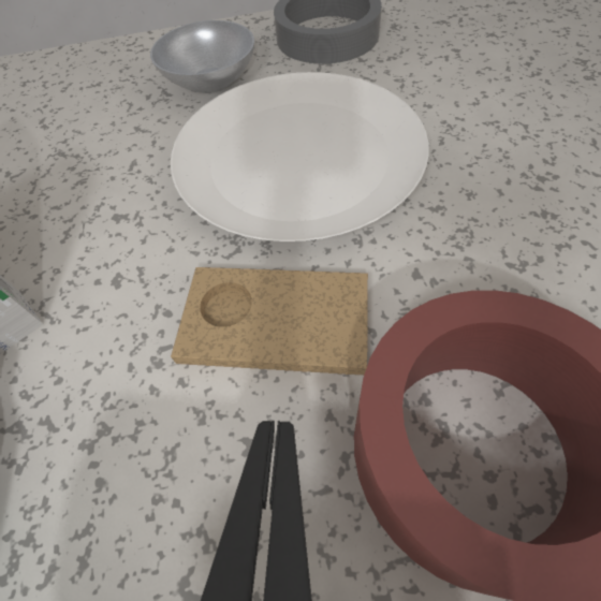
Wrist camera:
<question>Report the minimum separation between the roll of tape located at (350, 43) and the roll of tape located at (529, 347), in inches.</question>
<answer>10.8 in</answer>
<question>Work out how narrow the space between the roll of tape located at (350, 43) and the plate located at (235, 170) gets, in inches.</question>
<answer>1.5 in</answer>
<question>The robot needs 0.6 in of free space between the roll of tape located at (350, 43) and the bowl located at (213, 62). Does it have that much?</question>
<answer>yes</answer>
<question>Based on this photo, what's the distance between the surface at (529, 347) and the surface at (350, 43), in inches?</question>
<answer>11.8 in</answer>
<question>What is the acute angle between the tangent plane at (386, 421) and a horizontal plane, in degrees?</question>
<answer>0°</answer>
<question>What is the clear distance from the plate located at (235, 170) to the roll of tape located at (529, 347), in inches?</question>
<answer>2.9 in</answer>
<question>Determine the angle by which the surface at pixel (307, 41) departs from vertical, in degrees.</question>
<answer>0°</answer>
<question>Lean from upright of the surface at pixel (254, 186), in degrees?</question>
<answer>90°</answer>
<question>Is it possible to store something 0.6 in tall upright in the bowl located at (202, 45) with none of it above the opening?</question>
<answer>yes</answer>
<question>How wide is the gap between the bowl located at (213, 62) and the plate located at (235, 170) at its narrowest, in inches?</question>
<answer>0.3 in</answer>
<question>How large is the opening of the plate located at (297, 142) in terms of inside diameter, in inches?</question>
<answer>6.8 in</answer>
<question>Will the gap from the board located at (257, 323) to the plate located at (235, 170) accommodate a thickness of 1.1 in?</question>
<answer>no</answer>
